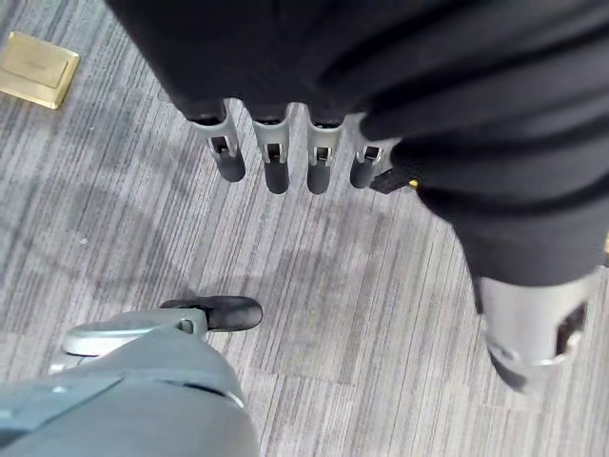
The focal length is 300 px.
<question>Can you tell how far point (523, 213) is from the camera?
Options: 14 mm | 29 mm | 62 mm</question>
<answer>62 mm</answer>
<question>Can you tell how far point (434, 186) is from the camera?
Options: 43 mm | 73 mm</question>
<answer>73 mm</answer>
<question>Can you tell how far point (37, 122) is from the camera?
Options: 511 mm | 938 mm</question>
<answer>511 mm</answer>
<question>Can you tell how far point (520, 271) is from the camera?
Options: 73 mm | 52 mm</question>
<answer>73 mm</answer>
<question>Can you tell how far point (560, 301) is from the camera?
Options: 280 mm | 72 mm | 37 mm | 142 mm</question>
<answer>72 mm</answer>
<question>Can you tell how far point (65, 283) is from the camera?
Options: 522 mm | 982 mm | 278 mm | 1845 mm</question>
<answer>522 mm</answer>
